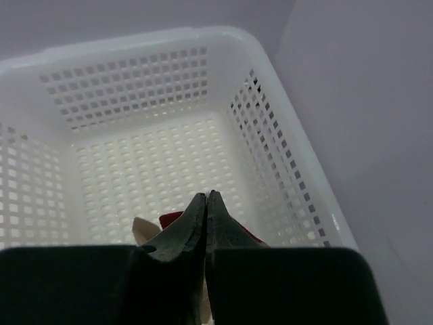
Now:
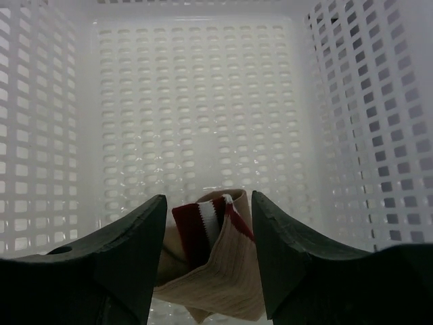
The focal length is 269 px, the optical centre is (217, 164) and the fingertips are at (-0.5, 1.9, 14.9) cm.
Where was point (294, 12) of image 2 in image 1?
[219, 108]
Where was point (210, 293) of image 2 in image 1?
out of view
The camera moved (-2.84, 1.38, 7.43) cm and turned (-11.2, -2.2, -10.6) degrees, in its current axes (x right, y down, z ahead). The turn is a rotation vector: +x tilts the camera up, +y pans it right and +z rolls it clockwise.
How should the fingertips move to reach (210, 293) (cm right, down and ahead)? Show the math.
Match in image 1: out of view, so can't triangulate
Depth ~ 16.1 cm
Right of the camera = (x - centre x) * depth / focal length = (210 - 217) * 16.1 / 269 = -0.4 cm
Down from the camera = (y - centre y) * depth / focal length = (293 - 164) * 16.1 / 269 = 7.7 cm
Offset = (right, down, depth) - fingertips = (-0.4, 7.7, 16.1) - (-0.5, 1.9, 14.9) = (0.1, 5.8, 1.2) cm
If I closed now, would that point be between the fingertips? no
